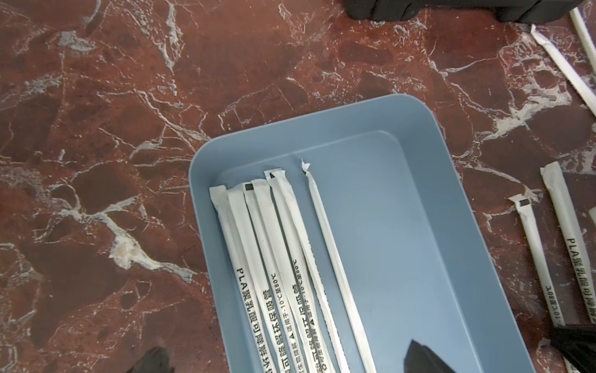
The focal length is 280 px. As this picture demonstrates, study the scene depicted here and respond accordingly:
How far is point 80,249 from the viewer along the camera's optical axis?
0.200m

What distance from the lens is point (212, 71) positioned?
0.250m

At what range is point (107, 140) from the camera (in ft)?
0.733

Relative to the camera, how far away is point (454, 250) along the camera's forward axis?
0.703ft

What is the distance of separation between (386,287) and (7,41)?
1.225ft

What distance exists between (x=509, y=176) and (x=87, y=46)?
392mm

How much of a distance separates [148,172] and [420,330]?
9.57 inches

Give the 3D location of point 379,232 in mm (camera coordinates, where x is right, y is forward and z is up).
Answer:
(66, 226, -35)

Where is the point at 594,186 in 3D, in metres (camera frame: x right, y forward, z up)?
(0.274, 0.265, 0.000)

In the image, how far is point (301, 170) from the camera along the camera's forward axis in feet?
0.760

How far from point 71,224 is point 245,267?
13.7 centimetres

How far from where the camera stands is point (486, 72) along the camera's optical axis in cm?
28.4

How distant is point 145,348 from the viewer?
0.618 ft

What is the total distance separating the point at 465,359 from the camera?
209mm

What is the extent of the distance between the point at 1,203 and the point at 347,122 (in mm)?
274

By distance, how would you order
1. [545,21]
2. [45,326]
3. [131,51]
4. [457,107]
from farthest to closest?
[545,21] → [457,107] → [131,51] → [45,326]

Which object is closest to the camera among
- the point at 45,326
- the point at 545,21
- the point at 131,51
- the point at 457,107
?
the point at 45,326

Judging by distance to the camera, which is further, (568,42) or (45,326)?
(568,42)

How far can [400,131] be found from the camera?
0.243 m

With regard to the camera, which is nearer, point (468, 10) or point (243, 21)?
point (243, 21)

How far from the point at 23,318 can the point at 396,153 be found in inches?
12.20

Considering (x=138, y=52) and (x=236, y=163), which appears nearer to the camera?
(x=236, y=163)

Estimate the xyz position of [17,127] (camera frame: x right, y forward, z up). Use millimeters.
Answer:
(-228, 218, 45)
